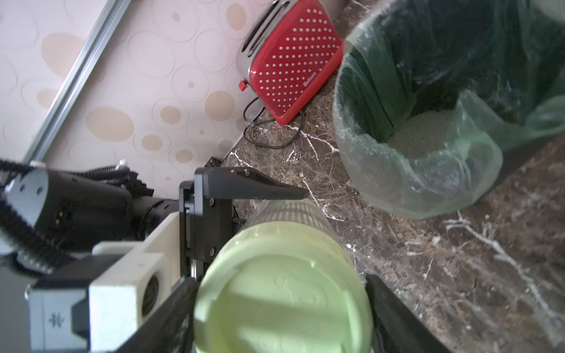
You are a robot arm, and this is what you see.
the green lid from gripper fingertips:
1.2 cm
